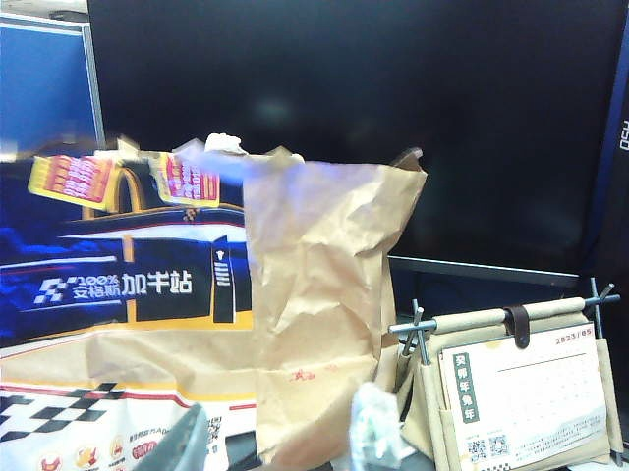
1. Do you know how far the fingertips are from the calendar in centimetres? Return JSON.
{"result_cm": 39.3}
